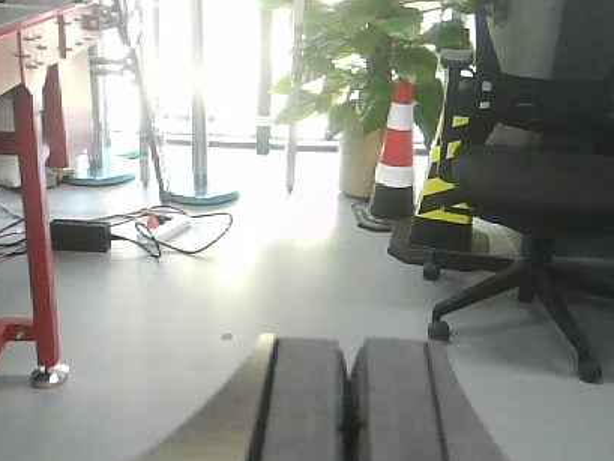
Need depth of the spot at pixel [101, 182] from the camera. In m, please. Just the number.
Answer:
2.82
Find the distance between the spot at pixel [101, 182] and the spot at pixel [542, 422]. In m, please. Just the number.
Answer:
1.88
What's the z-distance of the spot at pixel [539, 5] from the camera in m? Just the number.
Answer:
1.94
